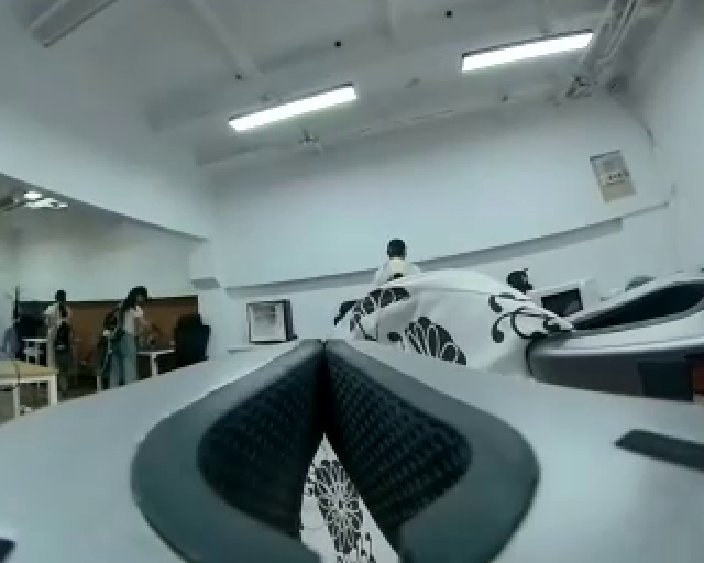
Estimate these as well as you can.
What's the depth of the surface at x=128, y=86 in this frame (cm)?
About 234.7 cm

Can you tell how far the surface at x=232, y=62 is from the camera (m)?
About 2.358 m

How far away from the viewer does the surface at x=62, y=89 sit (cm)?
About 172.6 cm

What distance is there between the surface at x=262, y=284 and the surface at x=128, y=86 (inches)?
About 102.8 in

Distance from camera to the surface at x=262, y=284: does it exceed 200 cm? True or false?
True

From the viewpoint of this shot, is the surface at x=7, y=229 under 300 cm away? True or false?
False

